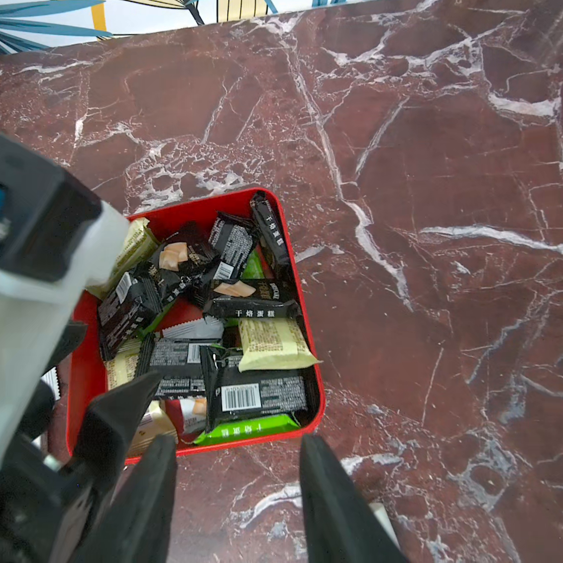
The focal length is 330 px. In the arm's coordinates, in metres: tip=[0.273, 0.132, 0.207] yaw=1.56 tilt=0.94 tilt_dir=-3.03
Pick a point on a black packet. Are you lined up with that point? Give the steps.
Black packet: pixel (274, 301)
Going straight down, the gripper lands at: (273, 445)
Gap right in the image ~ 0.008 m
Gap up in the image ~ 0.090 m
Image right, in the arm's axes = (cos(yaw), sin(yaw)) = (cos(1.56), sin(1.56)) = (0.011, 1.000)
Image up, in the arm's axes = (-sin(yaw), cos(yaw)) = (-1.000, 0.011)
Move = gap right * image right + gap up * image up = 0.008 * (0.011, 1.000) + 0.090 * (-1.000, 0.011) = (-0.090, 0.009) m
Goal = tip + move = (0.273, 0.132) + (-0.090, 0.009) = (0.183, 0.141) m
Length of the move = sqrt((-0.090)**2 + 0.009**2) = 0.090 m
Lined up (within 0.02 m)? 0.090 >= 0.02, so no
